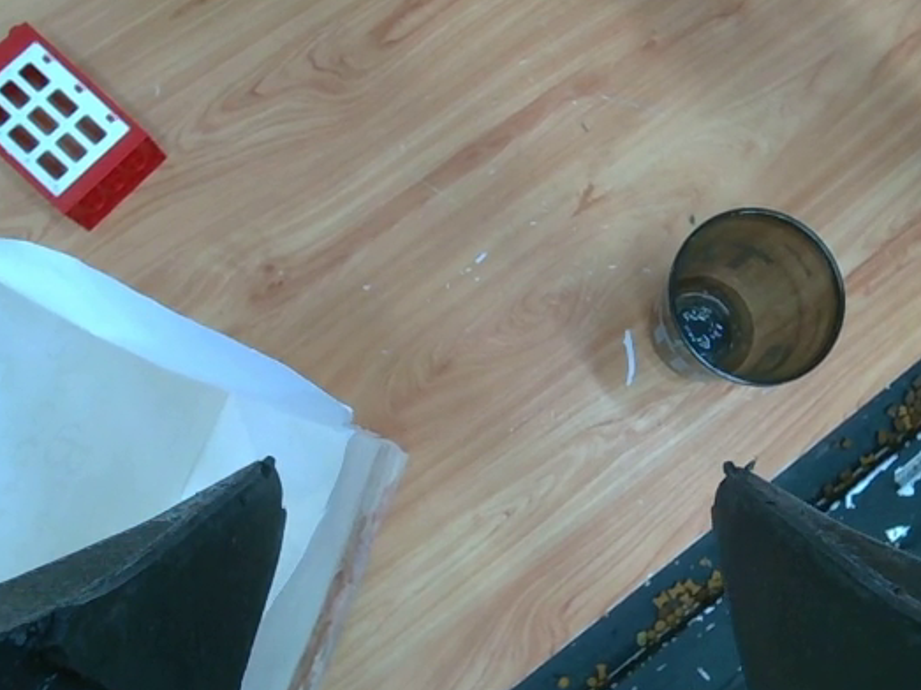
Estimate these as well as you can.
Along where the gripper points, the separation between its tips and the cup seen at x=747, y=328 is 22.7 cm.
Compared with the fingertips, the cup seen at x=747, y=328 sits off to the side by 14.2 cm to the right.
